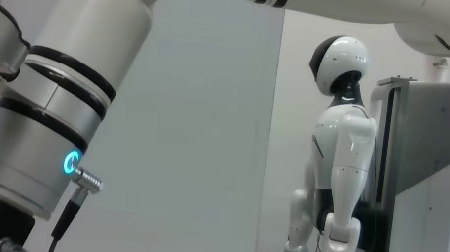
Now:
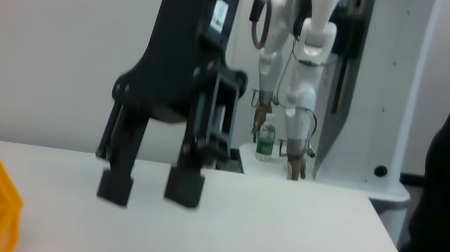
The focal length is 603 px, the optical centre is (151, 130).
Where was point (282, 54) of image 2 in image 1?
[308, 247]
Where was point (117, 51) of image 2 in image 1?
[140, 248]
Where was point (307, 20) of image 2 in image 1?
[329, 215]
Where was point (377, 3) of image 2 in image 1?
[399, 199]
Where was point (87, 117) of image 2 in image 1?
out of view
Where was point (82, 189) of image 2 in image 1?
out of view
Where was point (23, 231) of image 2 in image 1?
out of view
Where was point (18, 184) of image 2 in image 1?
out of view
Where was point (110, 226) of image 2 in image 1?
out of view
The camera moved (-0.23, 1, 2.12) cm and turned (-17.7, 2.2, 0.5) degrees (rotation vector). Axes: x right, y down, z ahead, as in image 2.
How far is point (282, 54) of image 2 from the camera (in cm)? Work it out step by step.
In image 1: (308, 247)
Lens distortion: small
With the camera's turn undone = (308, 247) rotated by (17.7, -2.2, -0.5) degrees = (282, 57)
Shift in y = 57 - 54 = 3 px, too small to triangulate
Depth ~ 230.8 cm
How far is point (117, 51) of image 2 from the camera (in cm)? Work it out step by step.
In image 1: (140, 248)
Lens distortion: small
With the camera's turn undone = (140, 248) rotated by (17.7, -2.2, -0.5) degrees = (117, 60)
Shift in y = 60 - 51 = 9 px, too small to triangulate
Depth ~ 81.1 cm
